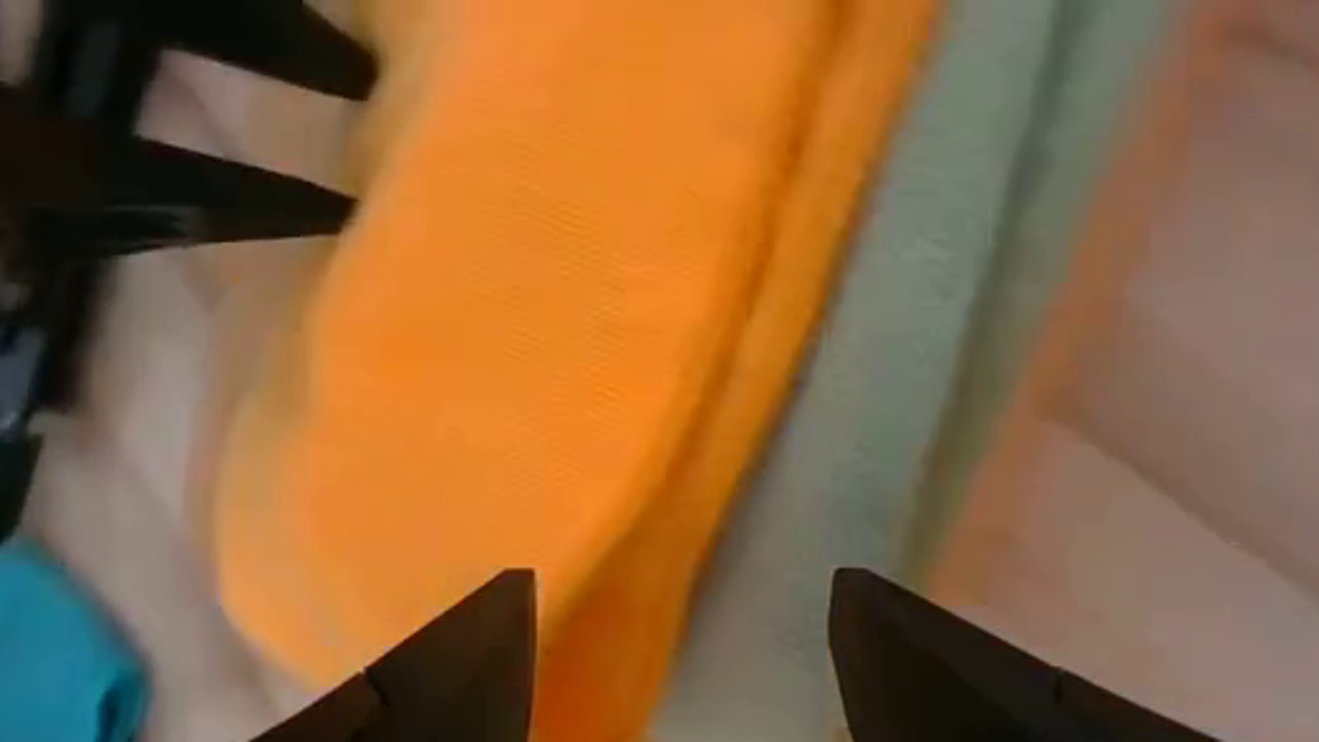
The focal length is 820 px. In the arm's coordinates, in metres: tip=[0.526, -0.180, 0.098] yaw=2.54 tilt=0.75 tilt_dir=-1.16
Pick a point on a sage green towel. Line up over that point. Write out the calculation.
Sage green towel: at (926, 432)
Where the gripper would land: (909, 551)
Offset right in the image ~ 0.004 m
Offset up in the image ~ 0.024 m
Image right, in the arm's axes = (cos(yaw), sin(yaw)) = (cos(2.54), sin(2.54)) = (-0.824, 0.566)
Image up, in the arm's axes = (-sin(yaw), cos(yaw)) = (-0.566, -0.824)
Move = offset right * image right + offset up * image up = 0.004 * (-0.824, 0.566) + 0.024 * (-0.566, -0.824) = (-0.017, -0.018) m
Goal = tip + move = (0.526, -0.180) + (-0.017, -0.018) = (0.509, -0.198) m
Distance to move = sqrt((-0.017)**2 + (-0.018)**2) = 0.025 m
Lined up before the move (within 0.02 m)? 0.025 >= 0.02, so no
